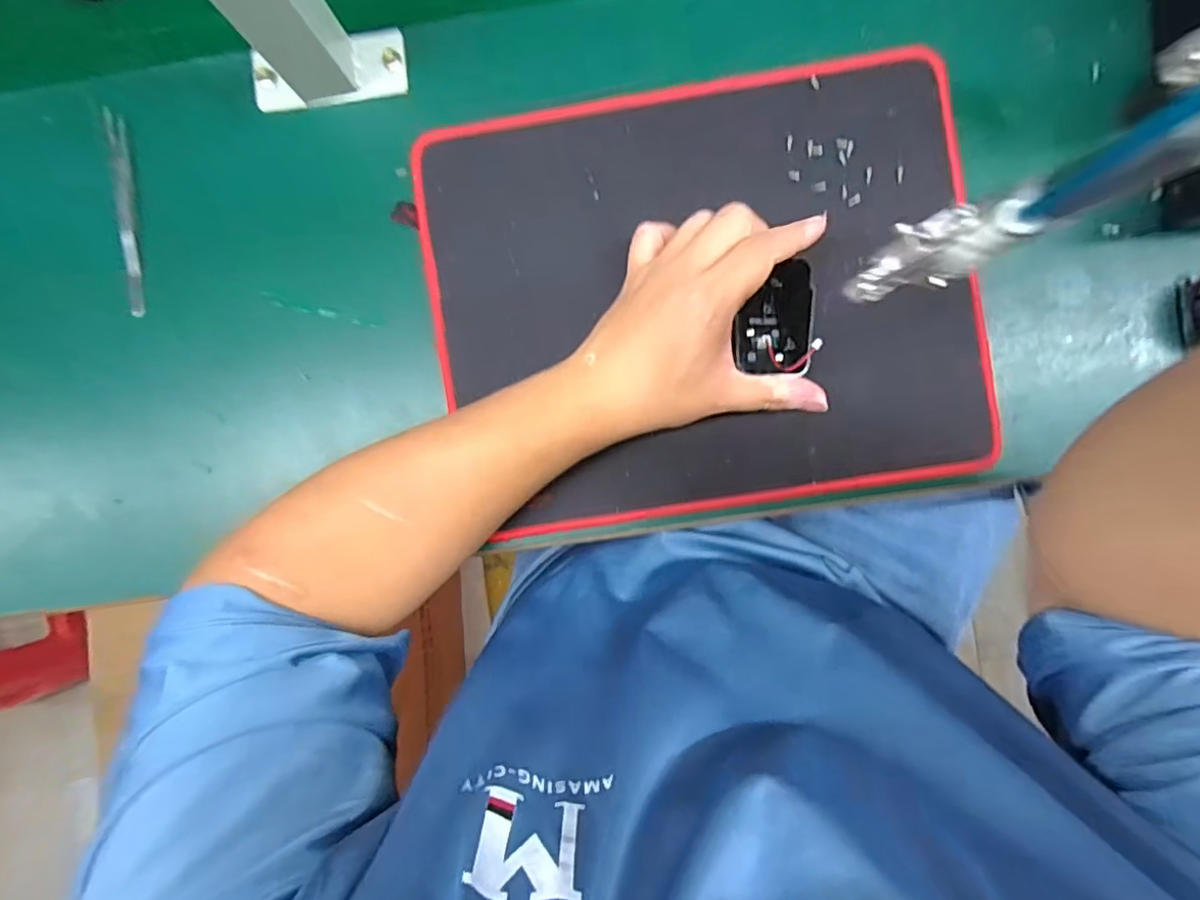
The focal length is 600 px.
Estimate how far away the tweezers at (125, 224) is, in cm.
39.7
